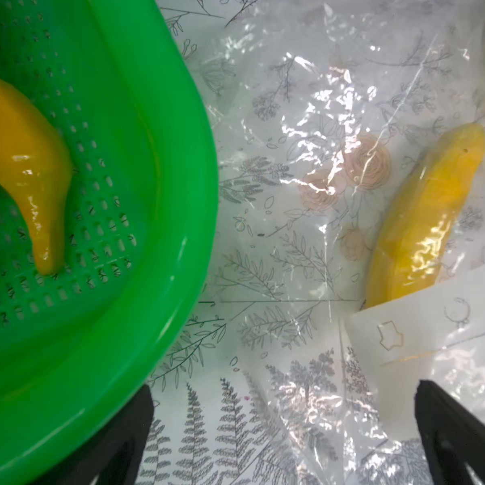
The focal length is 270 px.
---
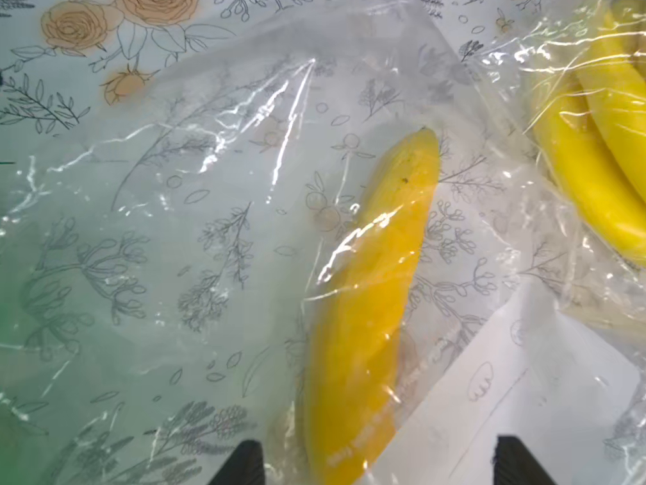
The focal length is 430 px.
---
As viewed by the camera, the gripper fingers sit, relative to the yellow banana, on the left.
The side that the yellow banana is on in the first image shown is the right.
